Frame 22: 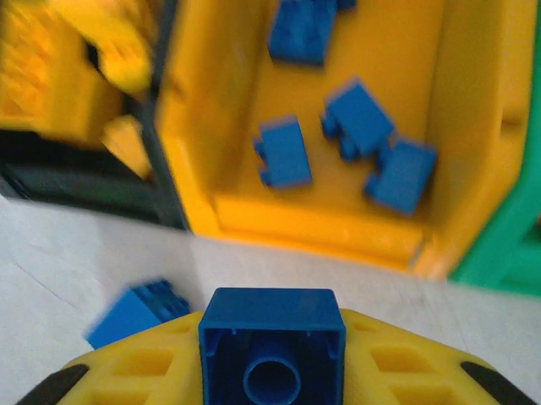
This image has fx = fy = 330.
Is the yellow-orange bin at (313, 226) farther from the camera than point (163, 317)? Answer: No.
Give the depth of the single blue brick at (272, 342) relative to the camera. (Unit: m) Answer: 0.075
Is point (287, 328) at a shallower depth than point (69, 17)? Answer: Yes.
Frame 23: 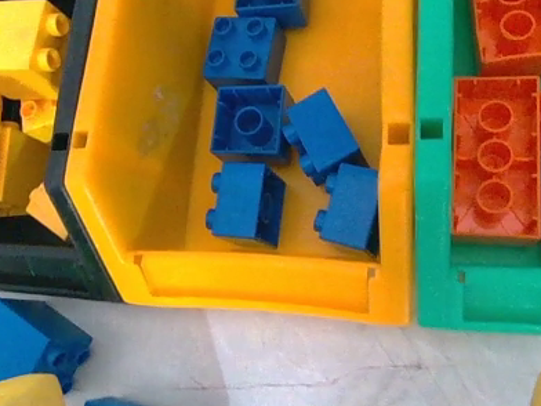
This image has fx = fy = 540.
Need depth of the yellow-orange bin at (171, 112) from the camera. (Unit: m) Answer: 0.245
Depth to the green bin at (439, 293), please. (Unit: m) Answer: 0.178
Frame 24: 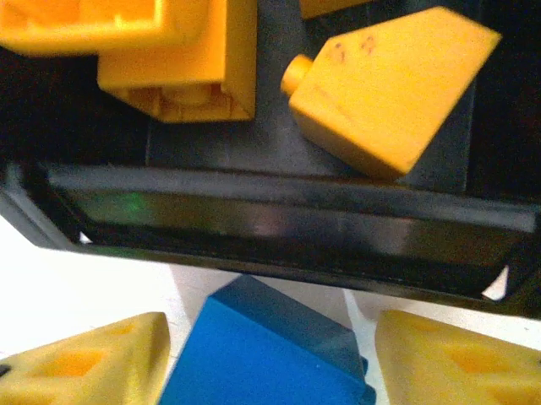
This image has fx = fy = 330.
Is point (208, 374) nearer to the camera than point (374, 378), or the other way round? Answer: point (208, 374)
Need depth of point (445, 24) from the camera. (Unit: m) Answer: 0.066
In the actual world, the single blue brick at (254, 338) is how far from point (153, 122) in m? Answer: 0.078
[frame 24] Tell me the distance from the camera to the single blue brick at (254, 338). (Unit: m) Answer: 0.074
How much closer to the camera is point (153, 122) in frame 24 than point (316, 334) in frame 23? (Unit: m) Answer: 0.123
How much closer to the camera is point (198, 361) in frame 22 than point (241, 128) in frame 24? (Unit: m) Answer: 0.040
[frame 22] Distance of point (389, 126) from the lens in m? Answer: 0.151
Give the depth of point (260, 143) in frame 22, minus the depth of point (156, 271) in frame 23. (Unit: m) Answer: -0.054
